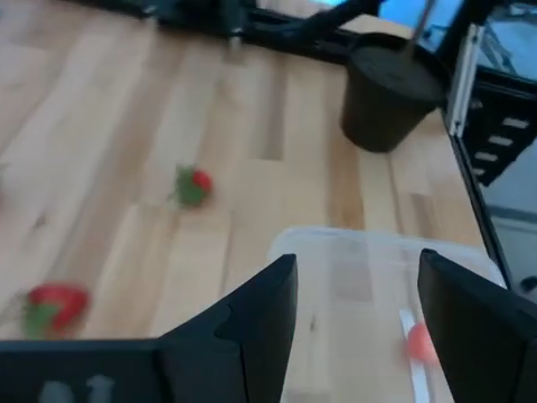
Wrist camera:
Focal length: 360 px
- measured depth of the strawberry at 56,301: 23.1 cm.
- the strawberry at 56,301 height off gripper centerline, wrist view: Down: 8.2 cm.
- the strawberry at 56,301 offset left or right: Left: 18.2 cm.
